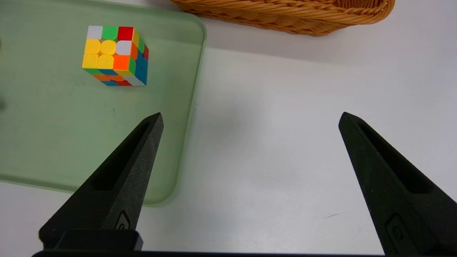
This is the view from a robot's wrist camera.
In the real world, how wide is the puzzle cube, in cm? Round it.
In reality, the puzzle cube is 8 cm wide.
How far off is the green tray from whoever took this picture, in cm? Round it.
The green tray has a depth from the camera of 31 cm.
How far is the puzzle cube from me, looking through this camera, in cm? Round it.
The puzzle cube lies at roughly 27 cm from the camera.
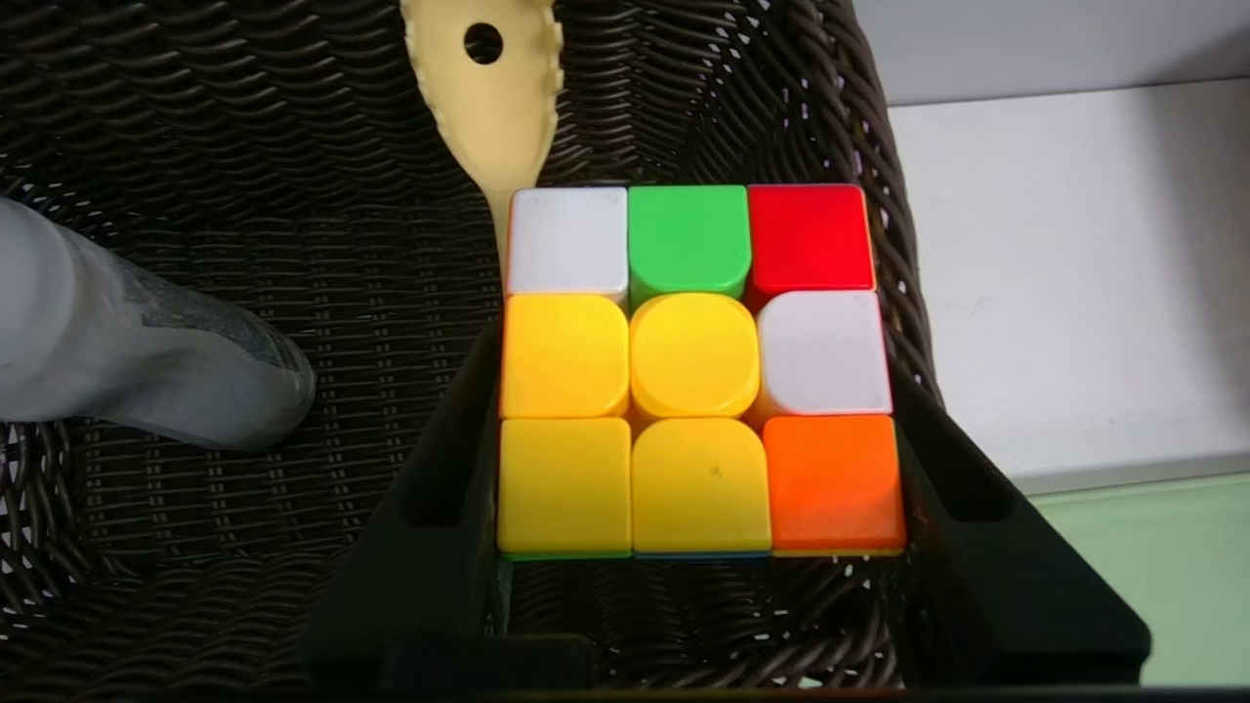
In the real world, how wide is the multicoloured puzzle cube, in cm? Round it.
In reality, the multicoloured puzzle cube is 6 cm wide.
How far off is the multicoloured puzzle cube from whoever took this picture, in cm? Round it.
The multicoloured puzzle cube has a depth from the camera of 10 cm.
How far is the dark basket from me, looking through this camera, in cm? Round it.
The dark basket lies at roughly 20 cm from the camera.
